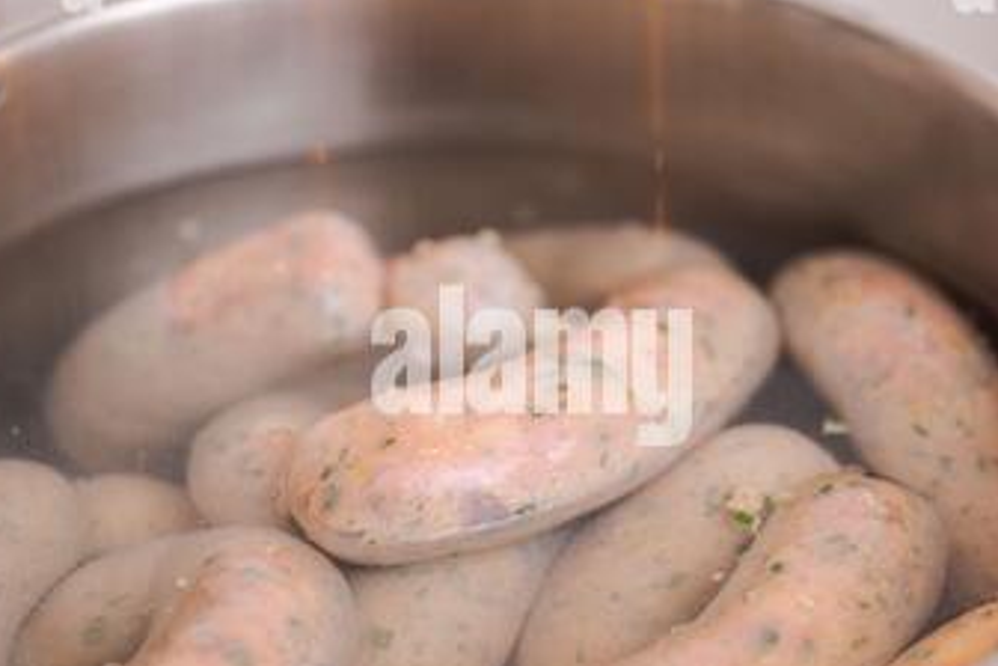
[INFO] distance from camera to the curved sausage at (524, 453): 61.9 centimeters
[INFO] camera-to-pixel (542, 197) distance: 75.6 centimeters
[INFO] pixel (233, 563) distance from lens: 60.4 centimeters
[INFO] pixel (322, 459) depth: 62.9 centimeters
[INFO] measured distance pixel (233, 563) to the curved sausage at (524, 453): 6.4 centimeters
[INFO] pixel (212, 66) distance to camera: 73.1 centimeters
